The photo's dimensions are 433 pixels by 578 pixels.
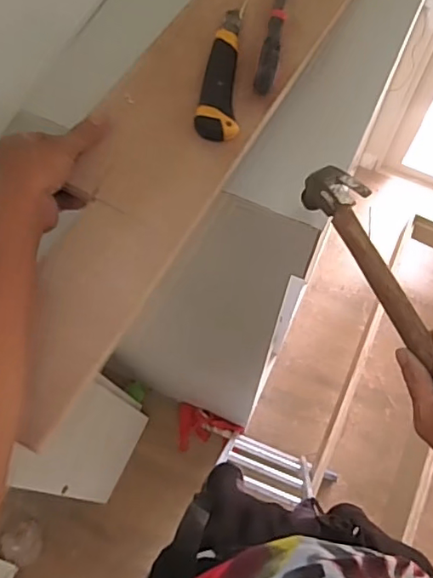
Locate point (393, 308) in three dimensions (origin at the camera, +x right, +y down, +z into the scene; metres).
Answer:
(0.146, 0.016, 0.440)

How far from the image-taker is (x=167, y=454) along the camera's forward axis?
2.42 metres

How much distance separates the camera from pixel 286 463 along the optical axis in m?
2.21

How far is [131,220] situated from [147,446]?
2.09m

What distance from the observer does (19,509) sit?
2329 millimetres

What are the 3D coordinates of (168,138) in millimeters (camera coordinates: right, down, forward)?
(-46, -145, 521)

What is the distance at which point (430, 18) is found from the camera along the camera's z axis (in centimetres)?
186.0

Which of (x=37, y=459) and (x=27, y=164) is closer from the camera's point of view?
(x=27, y=164)

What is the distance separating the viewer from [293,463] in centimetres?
222.2

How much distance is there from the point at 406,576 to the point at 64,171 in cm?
44.5

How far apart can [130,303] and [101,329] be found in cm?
3.2

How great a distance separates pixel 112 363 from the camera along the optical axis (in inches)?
88.08

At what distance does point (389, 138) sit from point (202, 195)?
7.503 feet

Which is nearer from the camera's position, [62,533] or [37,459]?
[37,459]

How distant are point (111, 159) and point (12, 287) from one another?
161 millimetres

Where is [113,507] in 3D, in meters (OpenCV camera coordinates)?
(-0.425, 0.913, 2.397)

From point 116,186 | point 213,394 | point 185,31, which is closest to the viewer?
point 116,186

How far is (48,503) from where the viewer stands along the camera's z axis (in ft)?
7.77

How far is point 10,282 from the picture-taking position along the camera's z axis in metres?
0.41

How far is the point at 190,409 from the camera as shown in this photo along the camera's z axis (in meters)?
2.44

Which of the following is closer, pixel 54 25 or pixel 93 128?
pixel 93 128

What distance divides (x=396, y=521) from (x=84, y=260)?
2104 millimetres

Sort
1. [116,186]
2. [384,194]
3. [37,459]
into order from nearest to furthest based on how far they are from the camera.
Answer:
[116,186] → [37,459] → [384,194]
